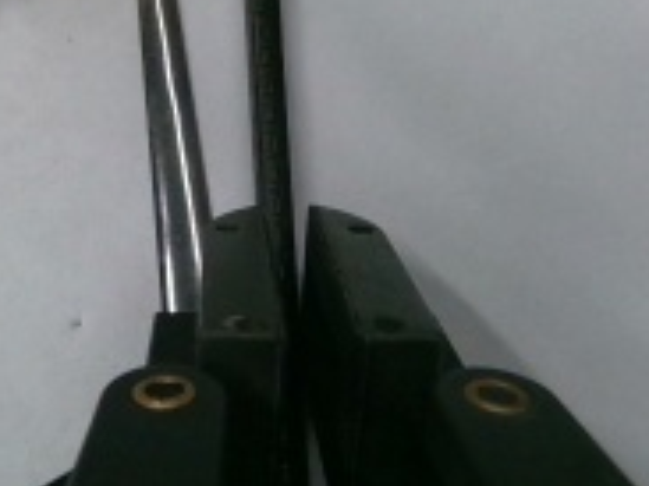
(1) How far does the camera sit from pixel column 168, row 175? Roughly is fine.
Solution: 0.12 m
(2) What's the spatial distance between pixel column 76, row 367 and pixel column 569, row 395? Roughly is fine.
Solution: 0.07 m
(3) Tell me how far into the scene pixel column 569, row 395 sits, measured from the camera. Roughly is fine.
Solution: 0.11 m
(4) Tell me whether pixel column 296, row 23 is closer to the camera than pixel column 76, row 367.
Solution: no
